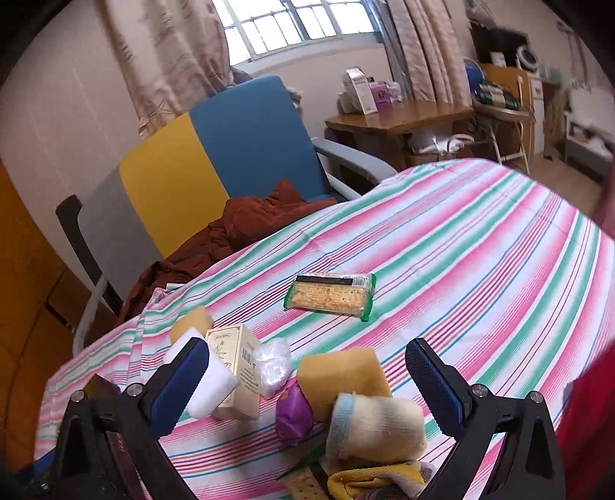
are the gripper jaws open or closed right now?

open

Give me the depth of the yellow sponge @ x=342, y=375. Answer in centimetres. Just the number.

16.6

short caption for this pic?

Gripper over assorted items on striped cloth

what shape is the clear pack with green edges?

It's a flat rectangle.

